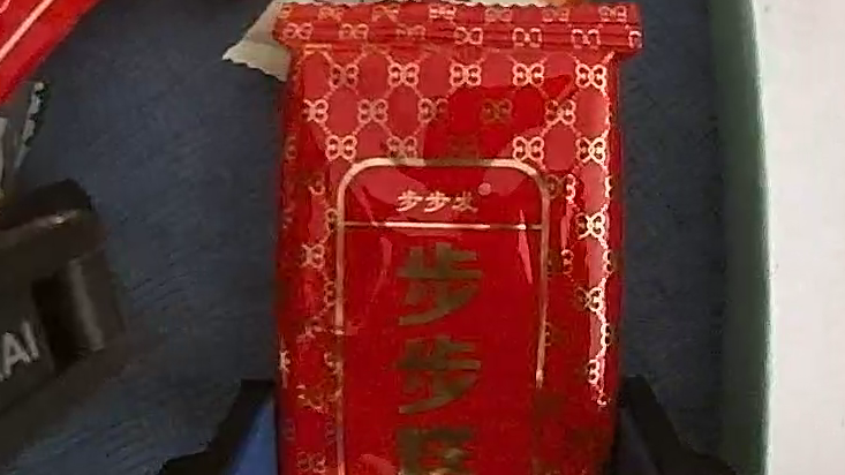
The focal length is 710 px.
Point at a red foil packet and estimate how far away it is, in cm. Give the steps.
Pixel: (447, 181)
Endpoints: (281, 337), (615, 339)
Size in the image = √((615 - 281)² + (339 - 337)²) = 334 px
Real size ≈ 5.1 cm
Distance = focal length · real size / size in the image = 710 · 5.1 / 334 = 10.8 cm
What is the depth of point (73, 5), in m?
0.117
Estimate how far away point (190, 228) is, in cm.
12.9
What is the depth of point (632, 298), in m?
0.123
